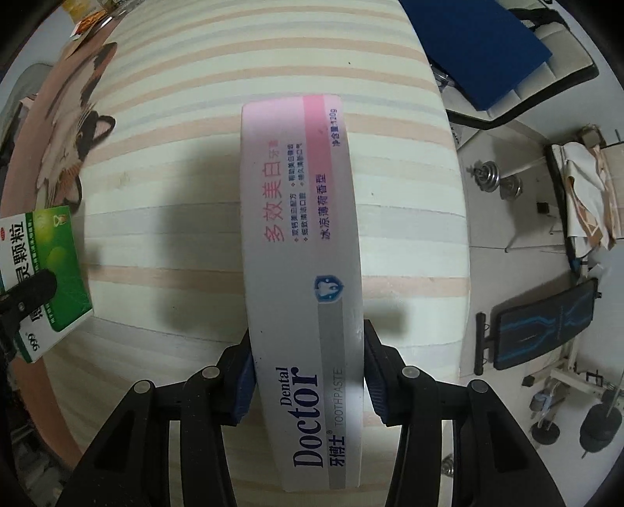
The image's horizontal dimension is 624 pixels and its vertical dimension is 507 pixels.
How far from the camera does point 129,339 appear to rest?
133 mm

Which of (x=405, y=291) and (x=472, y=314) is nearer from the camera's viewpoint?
(x=405, y=291)

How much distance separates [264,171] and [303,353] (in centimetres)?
6.5

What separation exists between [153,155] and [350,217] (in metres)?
0.15

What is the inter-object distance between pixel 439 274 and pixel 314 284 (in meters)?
0.09

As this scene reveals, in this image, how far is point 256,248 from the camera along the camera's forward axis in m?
0.08

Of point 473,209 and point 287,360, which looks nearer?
point 287,360

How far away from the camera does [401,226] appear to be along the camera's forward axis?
0.13m

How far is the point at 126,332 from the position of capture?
13.3cm

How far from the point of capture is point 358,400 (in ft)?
0.27

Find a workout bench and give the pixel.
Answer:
(546, 323)

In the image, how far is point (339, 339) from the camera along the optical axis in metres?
0.08

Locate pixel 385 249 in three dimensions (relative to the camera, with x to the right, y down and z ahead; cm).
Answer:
(4.4, -1.0, 13.1)

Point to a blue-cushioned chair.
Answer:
[479,42]

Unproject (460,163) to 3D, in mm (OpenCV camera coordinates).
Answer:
(685, -461, 863)

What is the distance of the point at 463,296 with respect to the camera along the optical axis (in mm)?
130

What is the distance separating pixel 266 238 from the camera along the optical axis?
0.265 feet

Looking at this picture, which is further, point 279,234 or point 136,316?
point 136,316

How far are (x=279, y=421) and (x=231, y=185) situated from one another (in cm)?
12.6
